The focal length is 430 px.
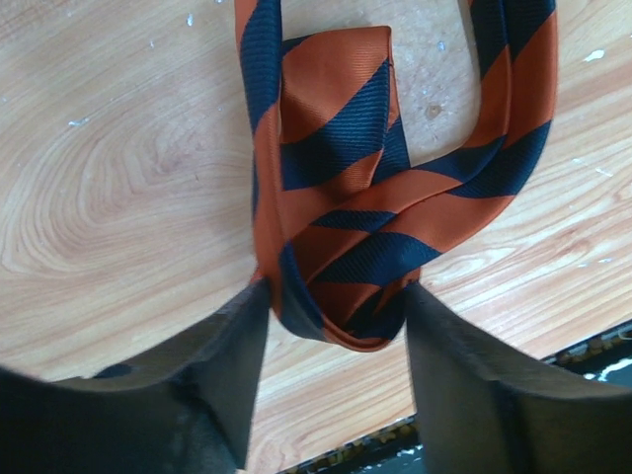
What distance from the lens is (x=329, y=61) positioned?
0.144 m

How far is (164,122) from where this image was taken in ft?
0.507

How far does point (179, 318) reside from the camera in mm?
189

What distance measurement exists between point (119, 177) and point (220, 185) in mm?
36

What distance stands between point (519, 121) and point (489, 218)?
0.038 m

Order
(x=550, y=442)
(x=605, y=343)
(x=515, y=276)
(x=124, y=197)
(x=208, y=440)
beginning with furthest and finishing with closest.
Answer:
(x=605, y=343), (x=515, y=276), (x=124, y=197), (x=208, y=440), (x=550, y=442)

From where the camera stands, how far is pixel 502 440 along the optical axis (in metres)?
0.062

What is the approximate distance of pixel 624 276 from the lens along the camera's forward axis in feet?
0.650

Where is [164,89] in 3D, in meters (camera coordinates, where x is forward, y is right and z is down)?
(0.150, -0.052, -0.051)

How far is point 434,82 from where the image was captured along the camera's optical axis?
0.508ft

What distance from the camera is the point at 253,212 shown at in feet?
0.537

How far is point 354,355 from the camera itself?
0.674 feet

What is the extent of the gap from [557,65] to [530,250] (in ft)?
0.260

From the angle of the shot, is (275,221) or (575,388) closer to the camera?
(575,388)

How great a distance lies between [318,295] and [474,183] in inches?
2.93

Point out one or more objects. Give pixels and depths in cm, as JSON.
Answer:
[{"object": "table", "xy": [63, 197], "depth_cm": 16.3}]

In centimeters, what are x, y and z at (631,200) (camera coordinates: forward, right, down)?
(18.1, 14.1, -1.6)

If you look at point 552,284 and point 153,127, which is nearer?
point 153,127
